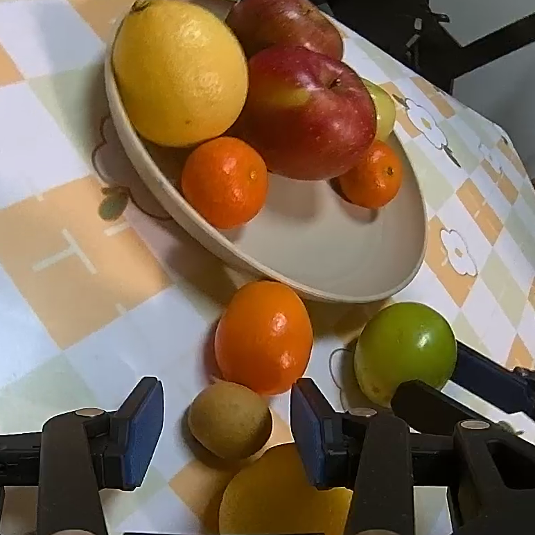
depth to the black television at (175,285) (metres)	Black television not visible.
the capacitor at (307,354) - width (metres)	No capacitor in view.
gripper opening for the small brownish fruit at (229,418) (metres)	0.027
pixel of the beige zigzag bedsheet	Not found.
